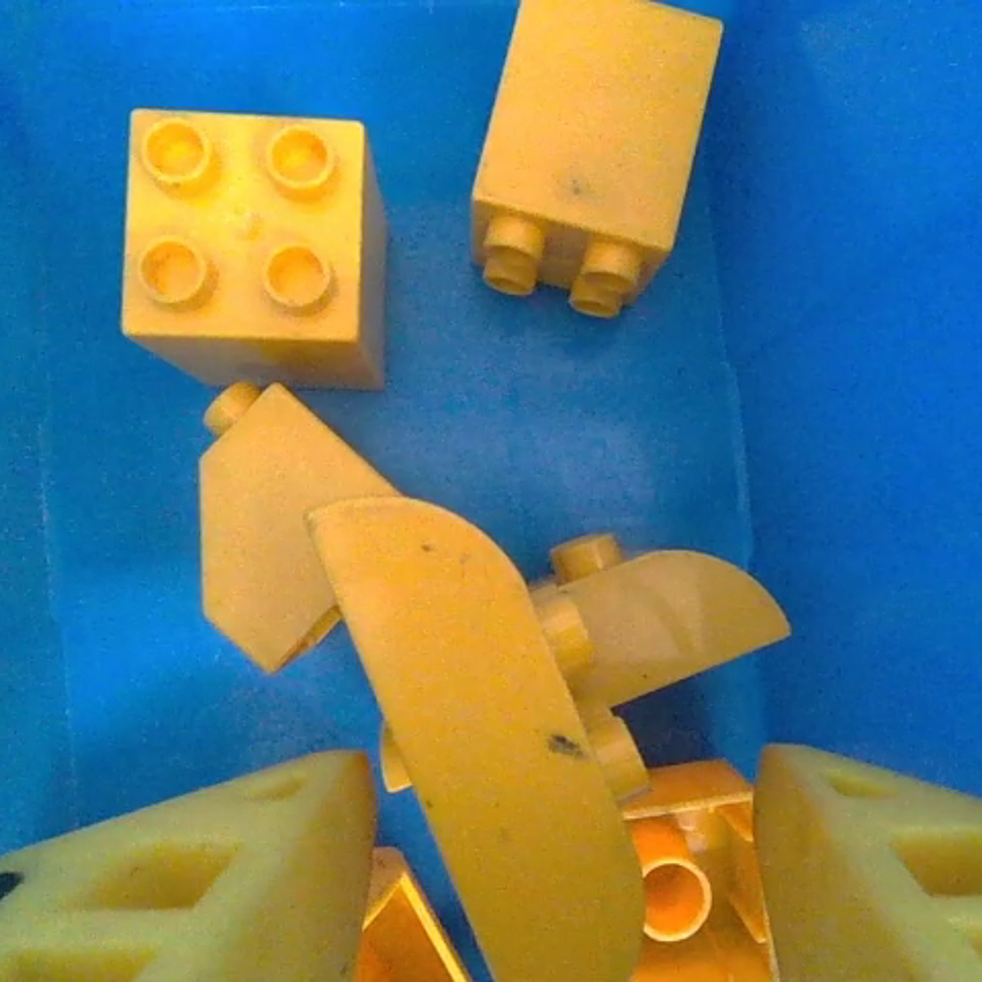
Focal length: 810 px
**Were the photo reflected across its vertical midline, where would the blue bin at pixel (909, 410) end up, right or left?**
left

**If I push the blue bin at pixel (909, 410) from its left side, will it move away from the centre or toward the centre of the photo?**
away from the centre

